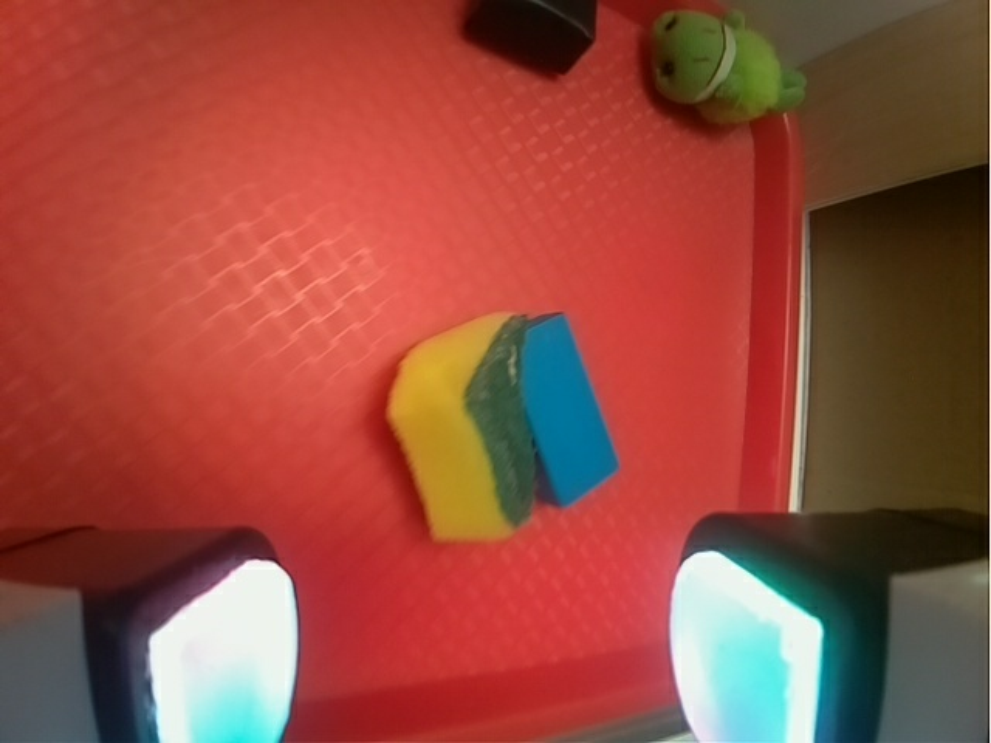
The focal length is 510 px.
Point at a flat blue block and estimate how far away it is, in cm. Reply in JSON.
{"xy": [565, 406], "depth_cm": 17.0}
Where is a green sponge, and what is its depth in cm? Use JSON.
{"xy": [457, 426], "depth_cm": 13.2}
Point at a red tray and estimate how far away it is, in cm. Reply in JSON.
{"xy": [234, 186], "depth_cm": 14.3}
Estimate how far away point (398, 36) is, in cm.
16.6
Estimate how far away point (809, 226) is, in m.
0.274
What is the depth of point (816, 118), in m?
0.234
